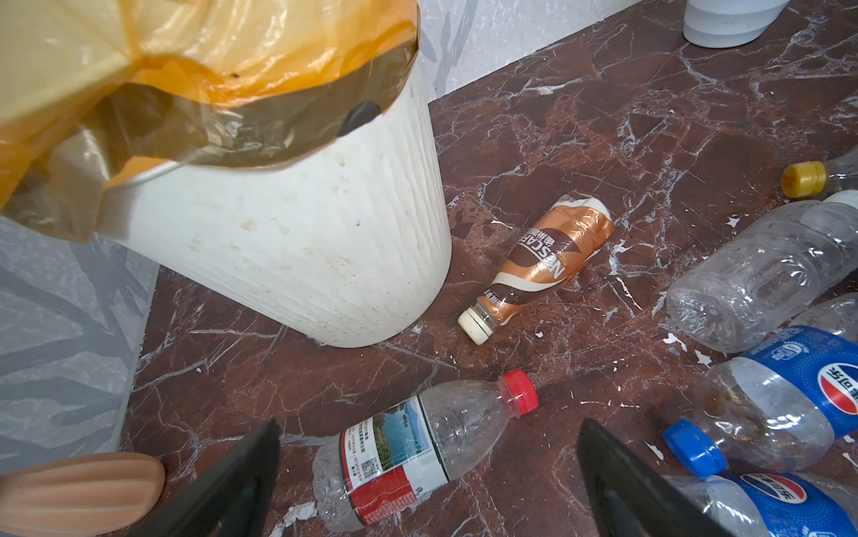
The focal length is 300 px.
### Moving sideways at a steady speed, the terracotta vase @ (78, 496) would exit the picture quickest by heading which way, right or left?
left

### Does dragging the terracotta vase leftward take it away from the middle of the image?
yes

